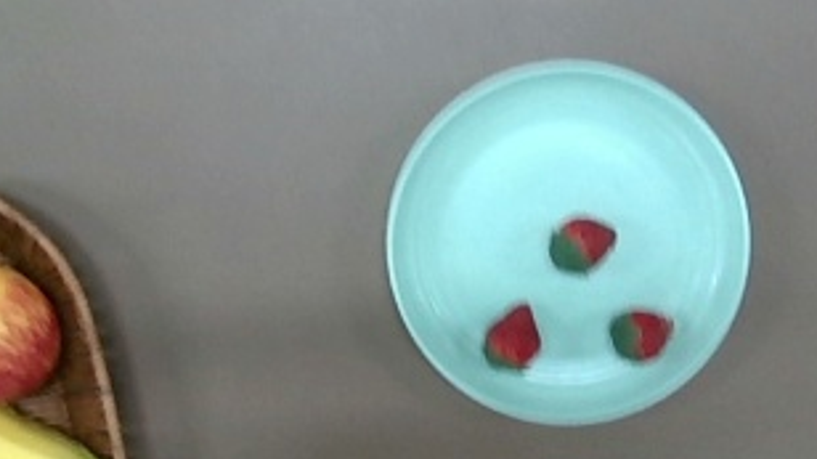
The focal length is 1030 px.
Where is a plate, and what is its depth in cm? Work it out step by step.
Location: (555, 141)
Endpoints: (388, 241), (749, 241)
Size in pixels = 749 − 388 = 361 px
Physical size ≈ 19.6 cm
Depth = focal length × physical size ÷ size in pixels = 1030 × 19.6 ÷ 361 = 55.9 cm
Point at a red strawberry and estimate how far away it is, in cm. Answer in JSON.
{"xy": [513, 340], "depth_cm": 56.5}
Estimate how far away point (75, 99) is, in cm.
58.2
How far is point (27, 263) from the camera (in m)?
0.57
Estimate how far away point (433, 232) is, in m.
0.58
